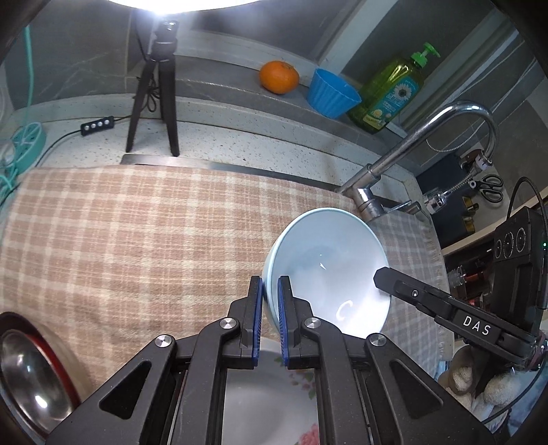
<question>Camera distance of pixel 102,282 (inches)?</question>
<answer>around 6.6in</answer>
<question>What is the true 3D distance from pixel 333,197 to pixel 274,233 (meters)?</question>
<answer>around 0.139m</answer>
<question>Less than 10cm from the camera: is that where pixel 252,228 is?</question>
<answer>no</answer>
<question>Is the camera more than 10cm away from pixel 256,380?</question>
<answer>yes</answer>
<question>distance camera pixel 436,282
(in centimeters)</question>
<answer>around 42.1cm</answer>
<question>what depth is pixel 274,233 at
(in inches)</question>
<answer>around 10.9in</answer>
